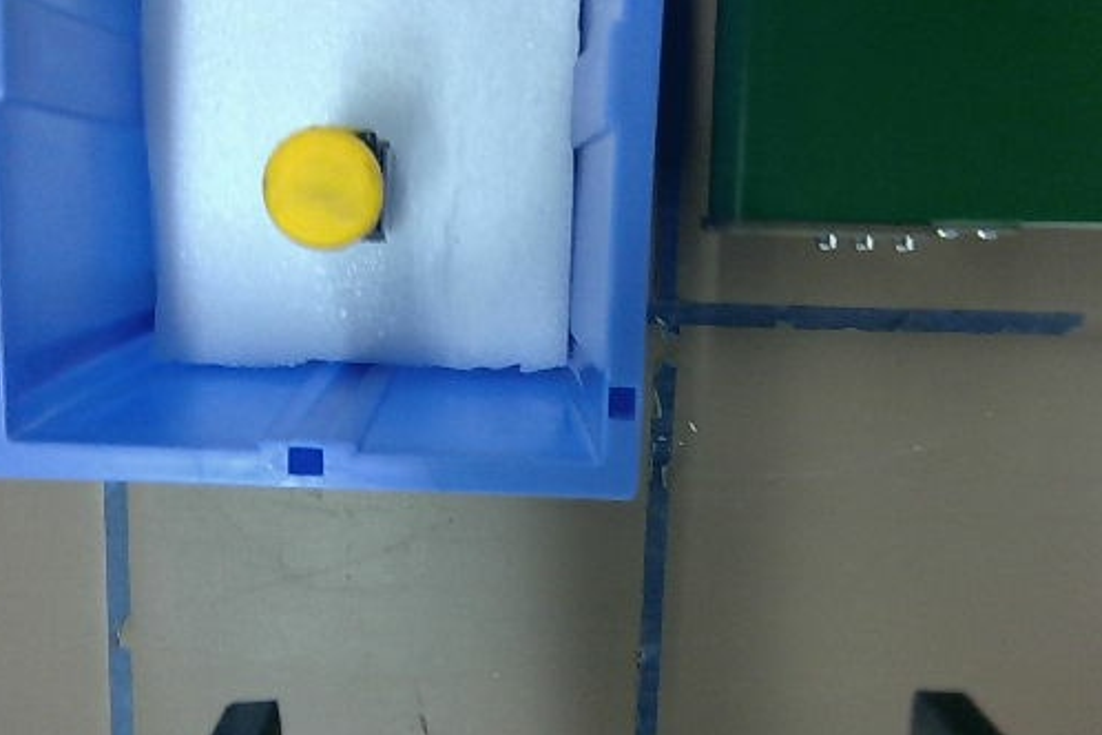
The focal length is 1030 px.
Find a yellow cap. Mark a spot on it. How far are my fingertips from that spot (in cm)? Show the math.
Where the fingertips would meet: pixel (587, 722), depth ≈ 16.0 cm
Yellow cap: pixel (321, 184), depth ≈ 32.7 cm
Ahead = object depth − fingertip depth = 32.7 − 16.0 = 16.7 cm
Right of the fingertips ≈ -7.2 cm
Down from the fingertips ≈ -11.1 cm
Distance = √(ahead² + right² + down²) = √(16.7² + (-7.2)² + (-11.1)²) = 21.3 cm
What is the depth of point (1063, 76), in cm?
36.3
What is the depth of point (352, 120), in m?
0.40
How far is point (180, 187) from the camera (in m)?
0.40
